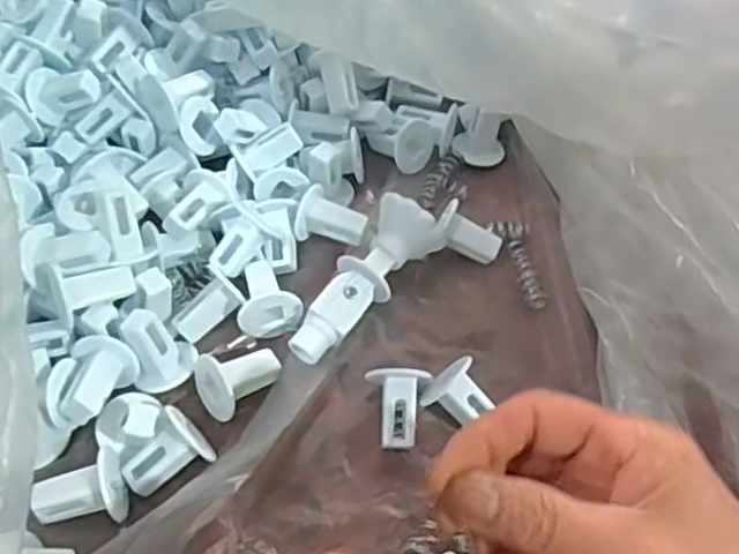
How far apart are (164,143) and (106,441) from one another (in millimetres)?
174

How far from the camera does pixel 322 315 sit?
0.39m

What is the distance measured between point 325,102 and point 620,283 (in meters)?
0.20

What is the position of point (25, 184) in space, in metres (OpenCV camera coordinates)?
(-0.178, -0.048, 0.403)

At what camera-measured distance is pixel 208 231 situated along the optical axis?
42.5 cm

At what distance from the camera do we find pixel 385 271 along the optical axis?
408mm

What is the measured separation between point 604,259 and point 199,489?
0.23m

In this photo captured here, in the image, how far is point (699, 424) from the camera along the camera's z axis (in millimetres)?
370

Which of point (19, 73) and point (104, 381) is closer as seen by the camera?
point (104, 381)

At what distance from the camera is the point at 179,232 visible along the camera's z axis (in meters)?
0.41

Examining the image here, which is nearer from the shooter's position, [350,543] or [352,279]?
[350,543]

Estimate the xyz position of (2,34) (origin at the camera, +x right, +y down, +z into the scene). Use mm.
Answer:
(-204, -135, 431)

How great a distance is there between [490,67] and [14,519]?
11.19 inches

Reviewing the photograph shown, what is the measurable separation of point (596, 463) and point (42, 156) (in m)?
0.33

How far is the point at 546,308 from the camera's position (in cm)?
42.0

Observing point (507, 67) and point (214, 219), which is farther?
point (214, 219)

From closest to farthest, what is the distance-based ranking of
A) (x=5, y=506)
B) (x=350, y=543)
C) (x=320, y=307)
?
(x=5, y=506)
(x=350, y=543)
(x=320, y=307)

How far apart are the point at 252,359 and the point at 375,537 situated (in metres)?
0.10

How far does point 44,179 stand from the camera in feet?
1.35

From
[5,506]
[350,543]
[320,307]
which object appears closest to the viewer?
[5,506]

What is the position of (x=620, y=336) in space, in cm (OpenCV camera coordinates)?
(12.4, 2.9, 38.2)

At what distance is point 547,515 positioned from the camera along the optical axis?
0.804ft

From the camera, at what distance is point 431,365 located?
0.40 m
